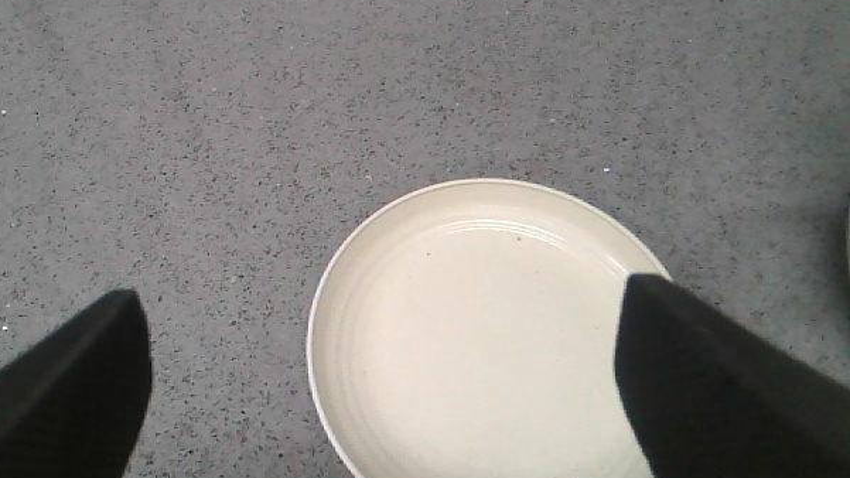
The gap between the jaw tips and the white plate is about 27.3 cm.
